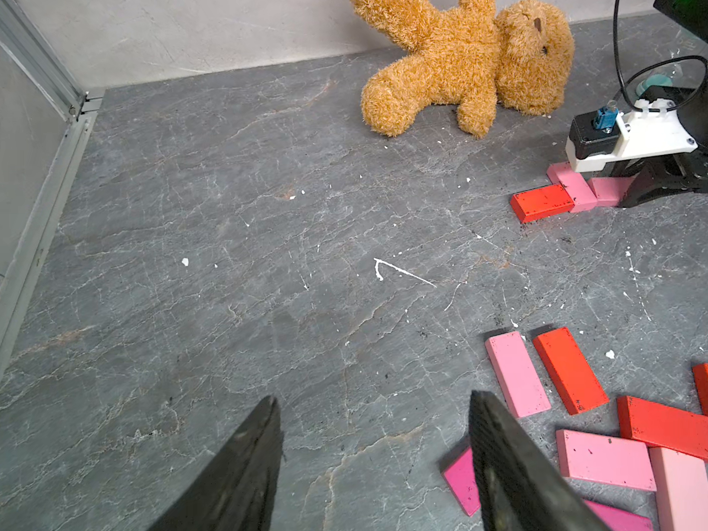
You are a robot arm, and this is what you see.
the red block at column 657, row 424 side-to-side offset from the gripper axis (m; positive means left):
-0.210
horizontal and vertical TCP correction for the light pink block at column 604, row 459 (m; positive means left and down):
-0.163, 0.158
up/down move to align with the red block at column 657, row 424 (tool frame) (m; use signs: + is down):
0.147
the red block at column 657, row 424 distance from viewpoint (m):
0.249
